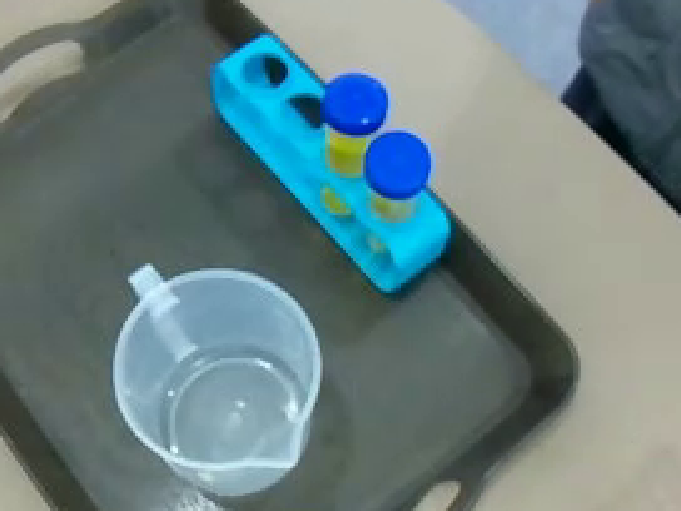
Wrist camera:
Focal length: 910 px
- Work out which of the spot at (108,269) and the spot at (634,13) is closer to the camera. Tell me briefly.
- The spot at (108,269), I think.
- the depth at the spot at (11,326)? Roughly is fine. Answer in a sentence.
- The spot at (11,326) sits about 53 centimetres away.
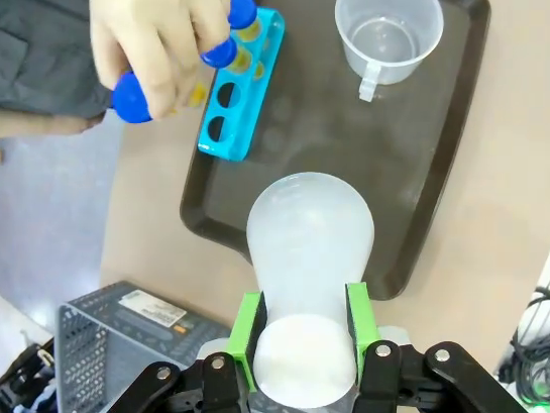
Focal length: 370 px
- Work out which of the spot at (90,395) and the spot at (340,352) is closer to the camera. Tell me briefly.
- The spot at (340,352), I think.
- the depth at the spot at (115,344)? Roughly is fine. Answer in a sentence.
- The spot at (115,344) sits about 53 centimetres away.
